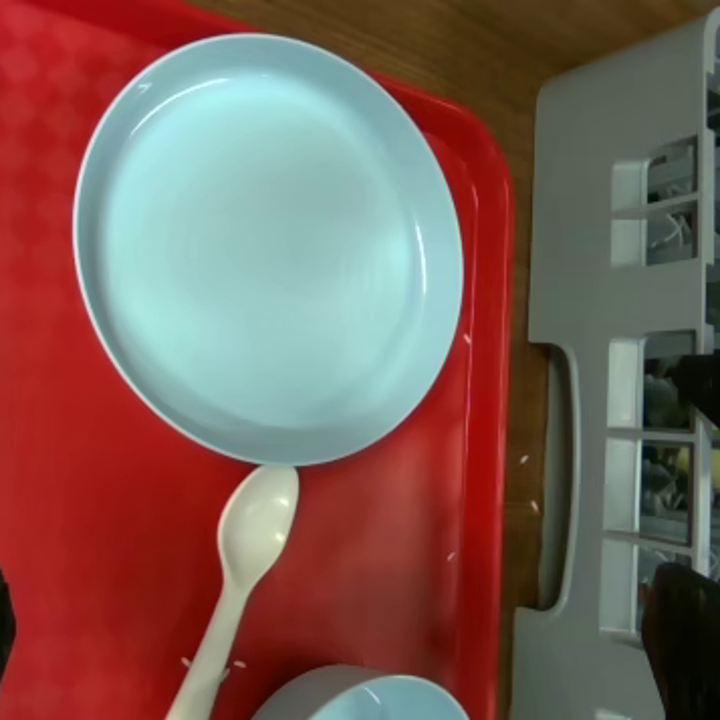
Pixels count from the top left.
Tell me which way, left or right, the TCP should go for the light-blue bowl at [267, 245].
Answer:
left
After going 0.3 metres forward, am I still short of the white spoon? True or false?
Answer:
false
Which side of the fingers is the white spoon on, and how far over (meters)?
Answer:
left by 0.031 metres
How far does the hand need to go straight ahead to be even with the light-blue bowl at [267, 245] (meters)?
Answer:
0.218 metres
